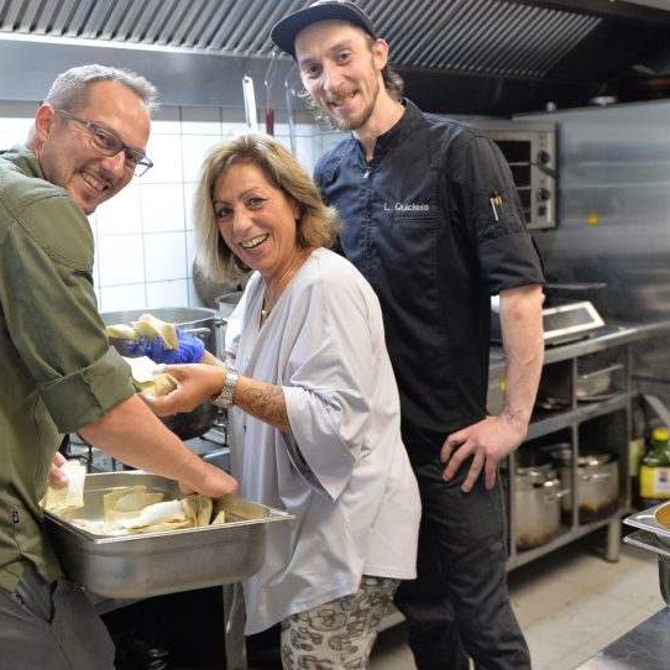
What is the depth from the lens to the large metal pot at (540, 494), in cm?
346.1
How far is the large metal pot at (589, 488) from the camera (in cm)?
373.2
